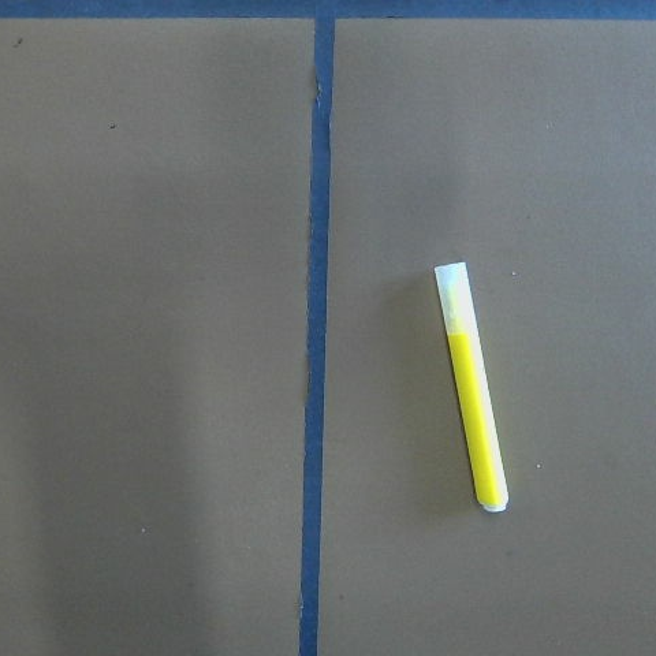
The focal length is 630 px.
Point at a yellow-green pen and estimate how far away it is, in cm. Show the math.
Position in the image: (451, 276)
Endpoints: (449, 264), (495, 511)
Size in the image = sqrt((495 - 449)**2 + (511 - 264)**2) = 251 px
Real size ~ 13.3 cm
Distance from the camera = focal length * real size / size in the image = 630 * 13.3 / 251 = 33.4 cm
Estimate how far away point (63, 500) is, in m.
0.35
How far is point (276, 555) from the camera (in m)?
0.35
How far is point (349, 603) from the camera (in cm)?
34.9
